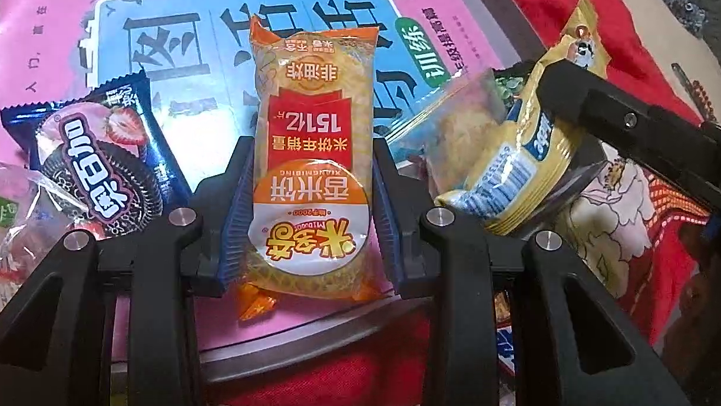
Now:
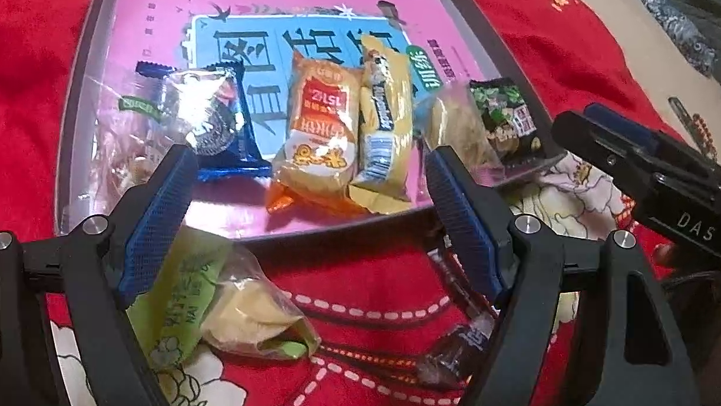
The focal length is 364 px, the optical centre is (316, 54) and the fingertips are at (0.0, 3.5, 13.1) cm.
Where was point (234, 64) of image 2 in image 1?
[138, 78]
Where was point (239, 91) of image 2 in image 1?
[150, 125]
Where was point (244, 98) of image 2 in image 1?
[161, 135]
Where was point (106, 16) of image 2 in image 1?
out of view
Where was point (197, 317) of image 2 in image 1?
out of view
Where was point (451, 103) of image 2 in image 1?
[466, 104]
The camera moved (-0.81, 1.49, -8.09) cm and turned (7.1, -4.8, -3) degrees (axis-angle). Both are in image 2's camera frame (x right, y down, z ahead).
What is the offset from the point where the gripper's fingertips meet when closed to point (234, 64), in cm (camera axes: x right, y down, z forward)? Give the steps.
Match in image 1: (138, 78)
Lens distortion: too large to triangulate
Depth ~ 20.2 cm
Right of the camera = (x - centre x) * depth / focal length = (234 - 316) * 20.2 / 364 = -4.6 cm
Down from the camera = (y - centre y) * depth / focal length = (64 - 54) * 20.2 / 364 = 0.6 cm
Offset = (right, down, depth) - fingertips = (-4.6, 0.6, 20.2) - (0.0, 3.5, 13.1) = (-4.6, -2.9, 7.1) cm
Between the fingers? no
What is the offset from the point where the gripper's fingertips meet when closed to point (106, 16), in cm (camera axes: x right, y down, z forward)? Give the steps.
Match in image 1: out of view, so can't triangulate
Depth ~ 21.8 cm
Right of the camera ~ -14.3 cm
Down from the camera ~ -2.6 cm
Offset = (right, down, depth) - fingertips = (-14.3, -2.6, 21.8) - (0.0, 3.5, 13.1) = (-14.3, -6.1, 8.7) cm
Between the fingers? no
